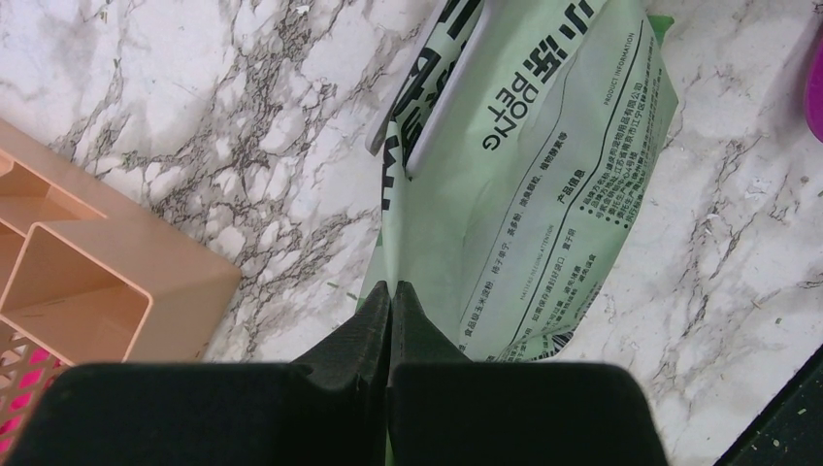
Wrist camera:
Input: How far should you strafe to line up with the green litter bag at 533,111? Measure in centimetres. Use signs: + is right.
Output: 5.6
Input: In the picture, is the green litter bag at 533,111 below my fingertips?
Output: no
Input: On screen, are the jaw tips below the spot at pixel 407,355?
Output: no
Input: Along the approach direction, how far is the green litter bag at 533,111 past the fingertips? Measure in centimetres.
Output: 6.9
